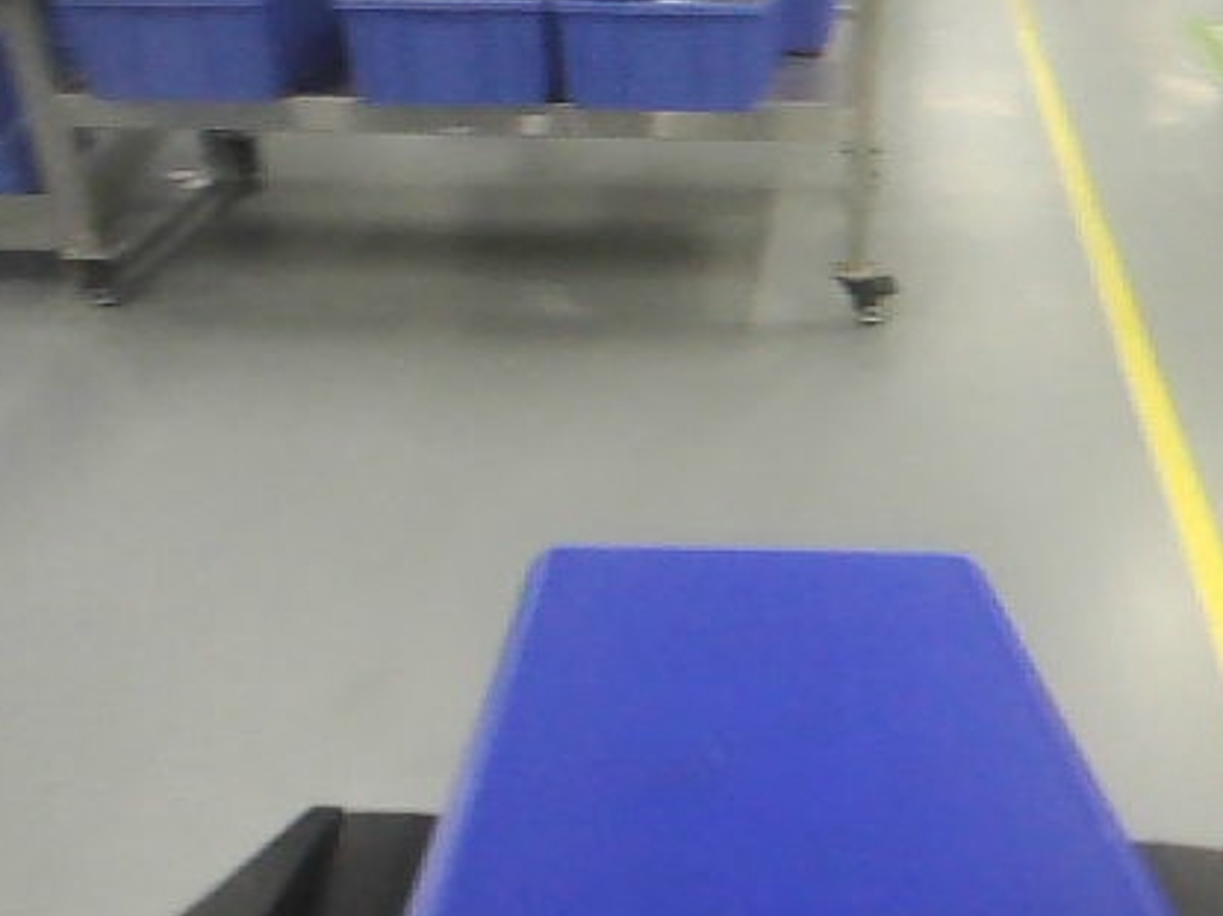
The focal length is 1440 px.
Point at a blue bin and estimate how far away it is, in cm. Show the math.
Pixel: (431, 36)
Edge pixels: (349, 41), (552, 41)
Apparent size = 552 - 349 = 203 px
Physical size ≈ 33.9 cm
Distance from the camera = focal length · physical size / apparent size = 1440 · 33.9 / 203 = 240.5 cm
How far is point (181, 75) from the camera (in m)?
2.469
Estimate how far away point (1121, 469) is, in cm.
214.5
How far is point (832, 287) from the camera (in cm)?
271.0
